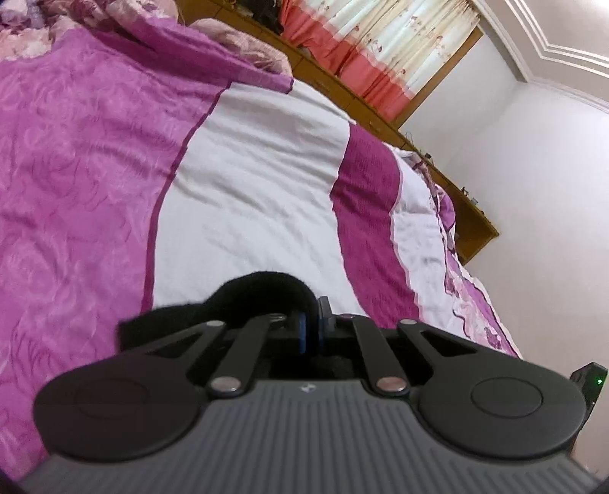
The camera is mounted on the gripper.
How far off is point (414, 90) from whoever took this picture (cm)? 239.3 centimeters
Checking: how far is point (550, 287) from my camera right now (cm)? 143.9 centimeters
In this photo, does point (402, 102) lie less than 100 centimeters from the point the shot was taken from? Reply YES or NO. NO
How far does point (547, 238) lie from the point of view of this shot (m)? 1.597 meters
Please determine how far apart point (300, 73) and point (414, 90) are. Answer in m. 1.182 meters
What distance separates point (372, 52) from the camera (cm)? 215.4 centimeters
